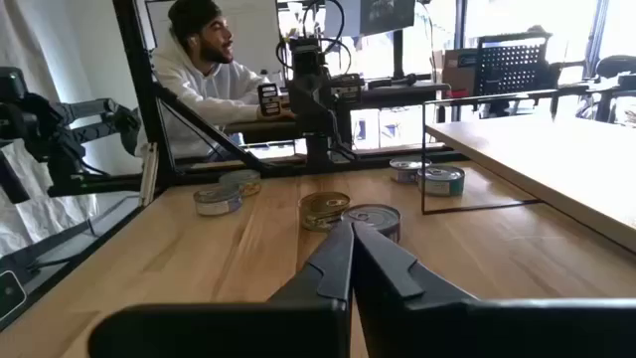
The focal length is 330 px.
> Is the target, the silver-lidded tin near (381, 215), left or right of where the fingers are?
right
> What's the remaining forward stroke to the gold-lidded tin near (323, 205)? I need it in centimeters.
37.5 centimeters
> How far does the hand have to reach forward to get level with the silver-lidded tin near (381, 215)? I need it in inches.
12.8 inches
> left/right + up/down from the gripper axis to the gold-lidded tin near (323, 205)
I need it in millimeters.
14 millimeters left, then 164 millimeters down
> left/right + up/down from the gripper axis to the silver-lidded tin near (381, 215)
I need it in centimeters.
6.9 centimeters right, then 15.6 centimeters down
